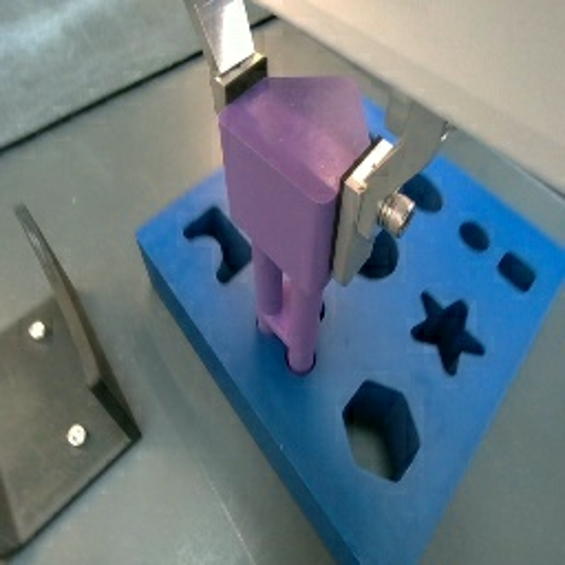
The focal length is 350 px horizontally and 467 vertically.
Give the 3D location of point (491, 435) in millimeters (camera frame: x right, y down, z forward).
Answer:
(149, 80, 237)

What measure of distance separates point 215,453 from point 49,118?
0.326 metres

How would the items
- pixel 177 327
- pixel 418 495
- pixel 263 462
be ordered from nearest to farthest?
pixel 418 495 → pixel 263 462 → pixel 177 327

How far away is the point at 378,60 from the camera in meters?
0.078

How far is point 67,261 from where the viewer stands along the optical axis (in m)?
0.290

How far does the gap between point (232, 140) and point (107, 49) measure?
1.142 feet

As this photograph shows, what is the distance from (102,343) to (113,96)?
0.245 m

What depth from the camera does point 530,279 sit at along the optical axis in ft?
0.790

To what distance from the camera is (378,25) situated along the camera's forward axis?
2.95 inches

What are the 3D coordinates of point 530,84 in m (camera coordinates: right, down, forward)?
(0.045, -0.026, 0.061)

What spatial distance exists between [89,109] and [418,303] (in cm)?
37.6

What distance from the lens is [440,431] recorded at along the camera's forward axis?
18.7cm

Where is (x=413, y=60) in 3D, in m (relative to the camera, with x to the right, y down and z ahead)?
(0.029, -0.036, 0.073)

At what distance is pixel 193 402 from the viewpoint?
0.240 meters

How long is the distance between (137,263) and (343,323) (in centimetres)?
17.9

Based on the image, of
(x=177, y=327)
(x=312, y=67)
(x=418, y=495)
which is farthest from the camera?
(x=312, y=67)

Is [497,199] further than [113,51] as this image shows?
No

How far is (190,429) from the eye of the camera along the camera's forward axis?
232 millimetres

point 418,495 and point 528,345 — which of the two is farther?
point 528,345

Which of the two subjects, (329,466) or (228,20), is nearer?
(228,20)

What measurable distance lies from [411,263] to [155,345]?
0.628 feet

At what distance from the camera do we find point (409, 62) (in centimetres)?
7.4

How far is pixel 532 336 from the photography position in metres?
0.216
